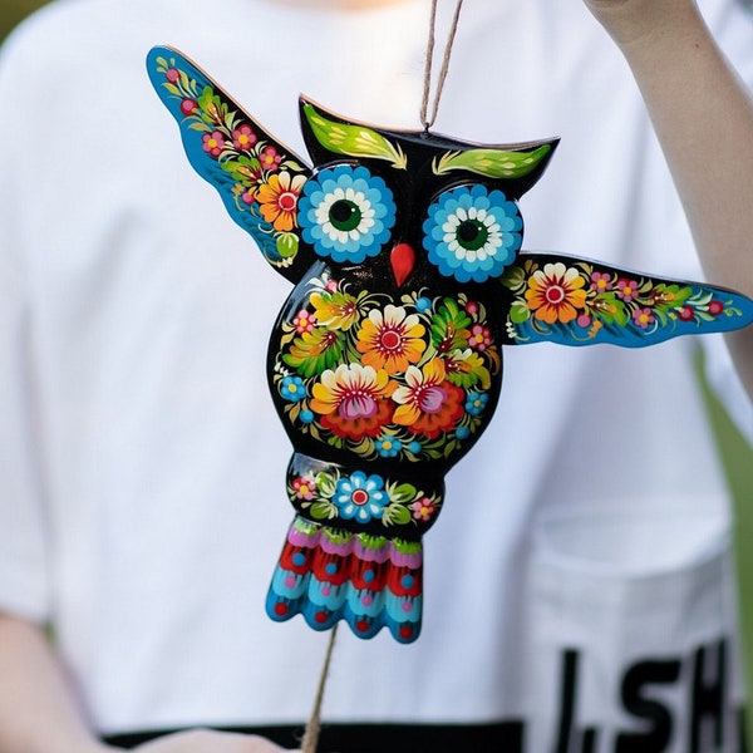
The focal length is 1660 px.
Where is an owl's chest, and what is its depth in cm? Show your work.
Position in the image: (384, 370)
Endpoints: (269, 355), (497, 385)
Span in pixels = √((497 - 269)² + (385 - 355)²) = 230 px
Real span ≈ 9.4 cm
Depth = focal length · real span / span in pixels = 1660 · 9.4 / 230 = 67.8 cm
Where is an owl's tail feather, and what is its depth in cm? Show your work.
Position in the image: (348, 581)
Endpoints: (276, 567), (421, 595)
Span in pixels = √((421 - 276)² + (595 - 567)²) = 148 px
Real span ≈ 6.1 cm
Depth = focal length · real span / span in pixels = 1660 · 6.1 / 148 = 68.4 cm
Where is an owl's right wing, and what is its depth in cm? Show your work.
Position in the image: (235, 160)
Endpoints: (157, 47), (308, 265)
Span in pixels = √((308 - 157)² + (265 - 47)²) = 265 px
Real span ≈ 10.7 cm
Depth = focal length · real span / span in pixels = 1660 · 10.7 / 265 = 67.0 cm
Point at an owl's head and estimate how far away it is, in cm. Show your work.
Position in the image: (413, 198)
Endpoints: (305, 183), (518, 213)
Span in pixels = √((518 - 305)² + (213 - 183)²) = 215 px
Real span ≈ 8.6 cm
Depth = focal length · real span / span in pixels = 1660 · 8.6 / 215 = 66.4 cm
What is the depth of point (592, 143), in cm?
90.6
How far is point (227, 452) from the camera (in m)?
0.915
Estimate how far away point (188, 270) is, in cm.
90.7
